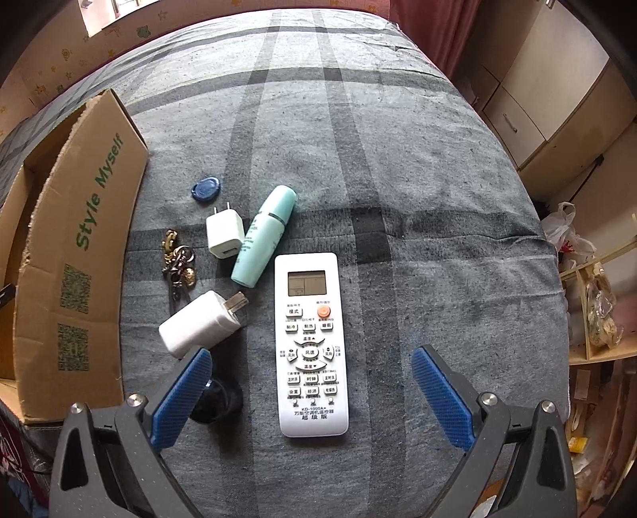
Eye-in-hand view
> Hmm, which would you say is smaller in real life, the white air-conditioner remote located at x=308, y=313 or the pale blue tube located at x=266, y=229?
pale blue tube
> Relative to the photo, should the white plug adapter located at x=224, y=227 be pushed down or up so it arrives at the white air-conditioner remote located at x=308, y=313?
down
> On screen, relative to the pale blue tube located at x=266, y=229, is the white air-conditioner remote located at x=308, y=313 up or down?
down
